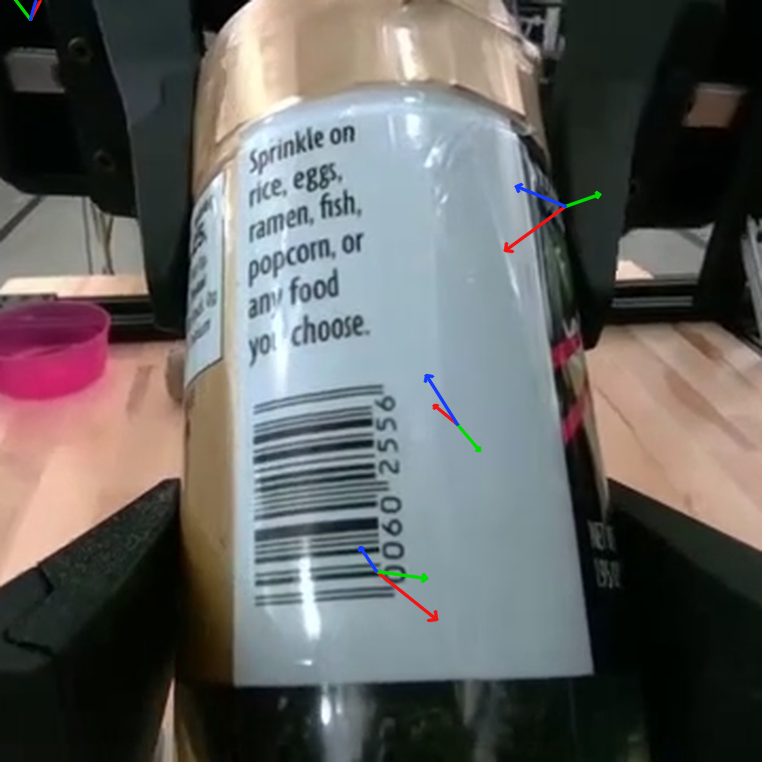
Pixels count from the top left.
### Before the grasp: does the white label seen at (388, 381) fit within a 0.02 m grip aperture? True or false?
False

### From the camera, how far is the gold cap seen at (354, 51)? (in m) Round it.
Around 0.10 m.

